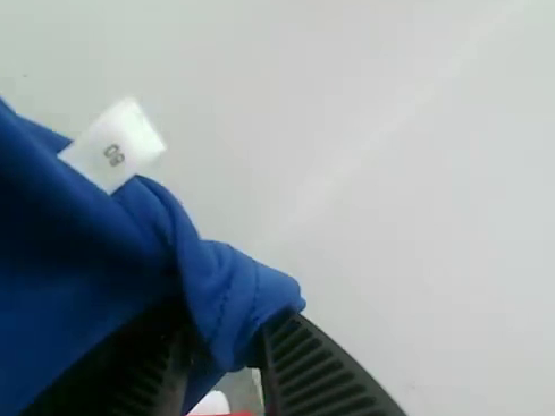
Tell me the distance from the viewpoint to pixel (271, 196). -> 77.1cm.
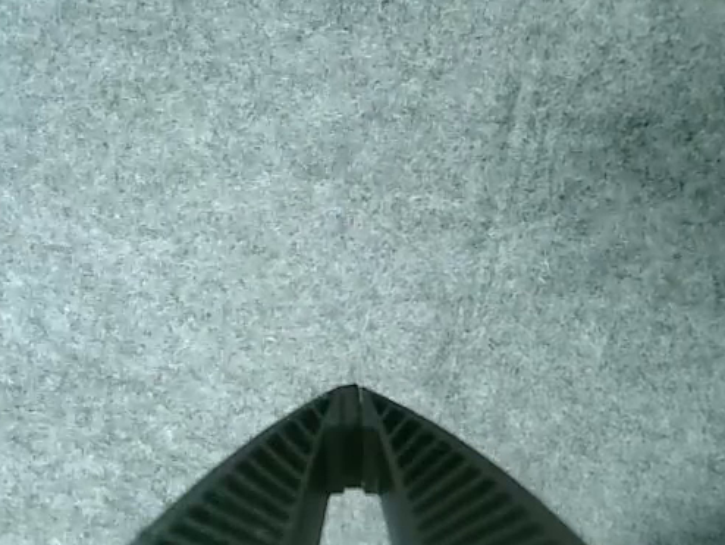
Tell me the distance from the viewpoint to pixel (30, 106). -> 25.9cm.
